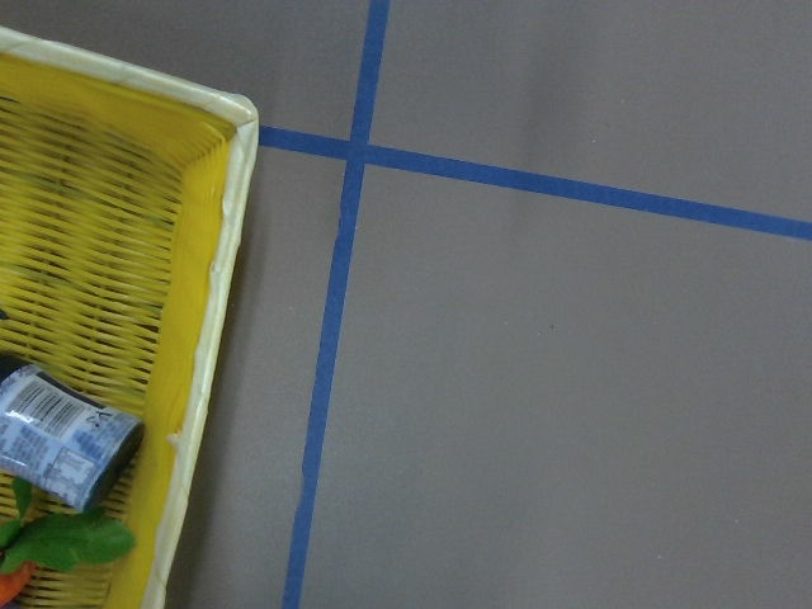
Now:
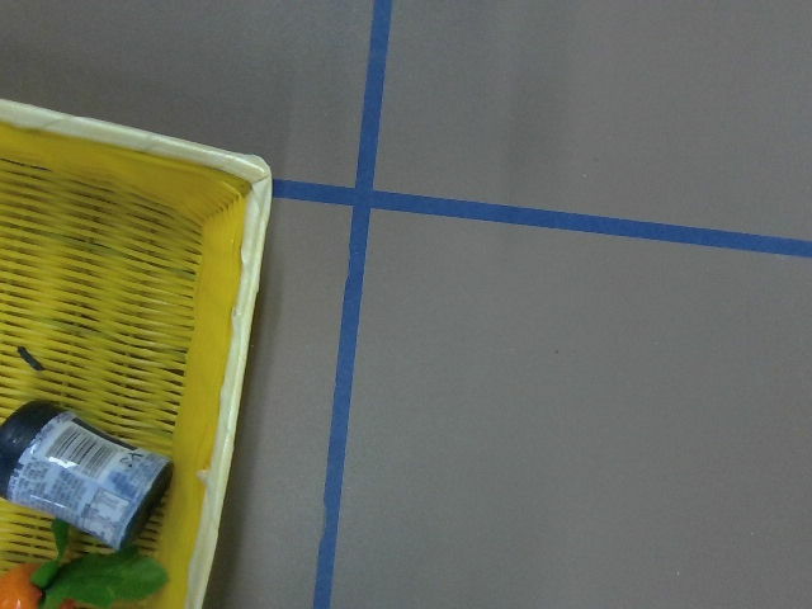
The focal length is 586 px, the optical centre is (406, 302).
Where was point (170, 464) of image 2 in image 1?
[141, 426]
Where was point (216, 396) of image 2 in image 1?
[190, 356]
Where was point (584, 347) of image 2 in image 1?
[581, 323]
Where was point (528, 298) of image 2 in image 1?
[526, 269]
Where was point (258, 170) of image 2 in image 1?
[244, 112]
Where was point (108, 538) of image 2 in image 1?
[71, 500]
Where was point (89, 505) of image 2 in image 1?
[51, 465]
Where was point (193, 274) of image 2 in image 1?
[171, 224]
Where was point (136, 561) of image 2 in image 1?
[102, 523]
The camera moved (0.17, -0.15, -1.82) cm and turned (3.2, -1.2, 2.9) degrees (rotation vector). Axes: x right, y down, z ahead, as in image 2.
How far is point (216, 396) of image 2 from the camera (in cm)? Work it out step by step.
Match in image 1: (190, 356)
Lens distortion: small
Without the rotation = (190, 356) rotated by (-3.2, 1.2, -2.9) degrees = (206, 399)
Disparity in x = 206 - 216 = -10 px
Pixels from centre = 206 - 406 = -200 px
Depth = (focal length × move right - pixels from centre × move ahead) / disparity = (586 × 0.17 - (-200) × (-1.82)) / (-10) = (99.62 - 364) / (-10) = -264.38 / (-10) = 26.4 cm
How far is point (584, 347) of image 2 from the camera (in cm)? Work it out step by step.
Match in image 1: (581, 323)
Lens distortion: small
Without the rotation = (581, 323) rotated by (-3.2, 1.2, -2.9) degrees = (597, 347)
Disparity in x = 597 - 584 = 13 px
Pixels from centre = 597 - 406 = 191 px
Depth = (focal length × move right - pixels from centre × move ahead) / disparity = (586 × 0.17 - 191 × (-1.82)) / 13 = (99.62 - (-347.62)) / 13 = 447.24 / 13 = 34.4 cm
